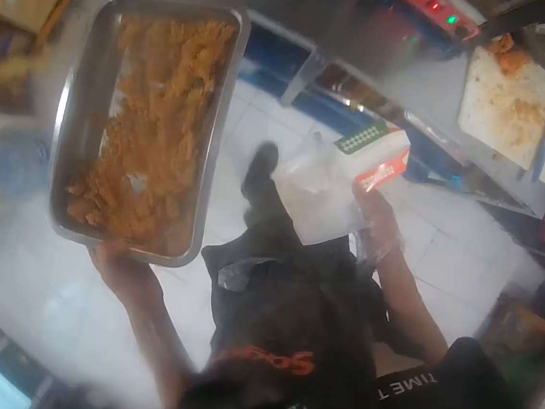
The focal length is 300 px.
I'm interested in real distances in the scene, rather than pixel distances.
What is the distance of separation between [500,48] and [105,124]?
29.42 inches

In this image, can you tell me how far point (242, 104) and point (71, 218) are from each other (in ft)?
3.54

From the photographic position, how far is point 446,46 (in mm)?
463

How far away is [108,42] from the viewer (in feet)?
0.93

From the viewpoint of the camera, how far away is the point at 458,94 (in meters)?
0.52

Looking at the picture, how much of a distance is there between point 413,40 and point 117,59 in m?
0.56

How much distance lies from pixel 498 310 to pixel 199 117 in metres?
2.37

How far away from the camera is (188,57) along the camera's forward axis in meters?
0.31

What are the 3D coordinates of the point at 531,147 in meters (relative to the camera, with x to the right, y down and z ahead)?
(0.639, -0.127, 0.513)

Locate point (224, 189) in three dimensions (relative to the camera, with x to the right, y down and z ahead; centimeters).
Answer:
(-23.5, -7.2, 142.7)

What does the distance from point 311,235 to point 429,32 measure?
0.46 m

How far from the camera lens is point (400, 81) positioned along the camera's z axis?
58.7 cm

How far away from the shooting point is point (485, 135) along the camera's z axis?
1.623 feet

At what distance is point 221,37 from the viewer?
30.9 centimetres

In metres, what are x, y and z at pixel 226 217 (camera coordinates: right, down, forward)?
(-0.225, 0.063, 1.440)

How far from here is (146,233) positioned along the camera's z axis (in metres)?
0.32

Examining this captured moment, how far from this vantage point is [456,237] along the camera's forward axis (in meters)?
1.50
